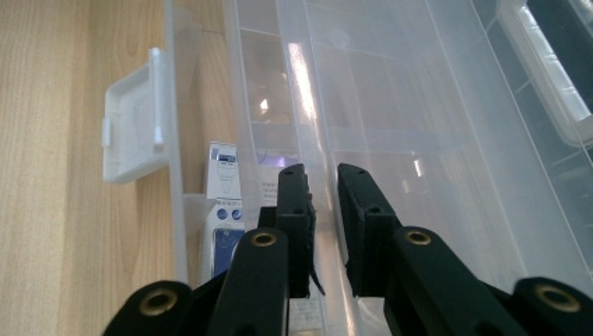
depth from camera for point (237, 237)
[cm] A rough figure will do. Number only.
21

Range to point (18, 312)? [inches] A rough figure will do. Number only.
7

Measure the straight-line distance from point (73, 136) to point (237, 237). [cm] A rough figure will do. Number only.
15

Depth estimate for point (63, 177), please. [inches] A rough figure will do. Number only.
9

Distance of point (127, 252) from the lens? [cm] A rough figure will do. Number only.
22

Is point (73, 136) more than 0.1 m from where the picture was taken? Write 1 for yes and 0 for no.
1

